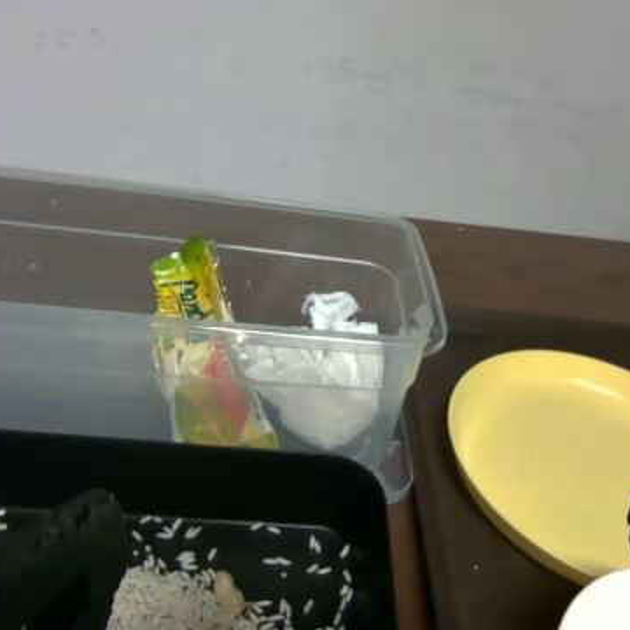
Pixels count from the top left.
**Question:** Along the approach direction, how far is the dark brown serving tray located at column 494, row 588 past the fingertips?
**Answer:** 110 mm.

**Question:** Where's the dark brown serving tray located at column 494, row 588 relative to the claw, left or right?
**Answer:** Right.

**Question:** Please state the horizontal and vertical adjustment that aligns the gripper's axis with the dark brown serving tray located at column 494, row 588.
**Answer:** 56 mm to the right; 158 mm down.

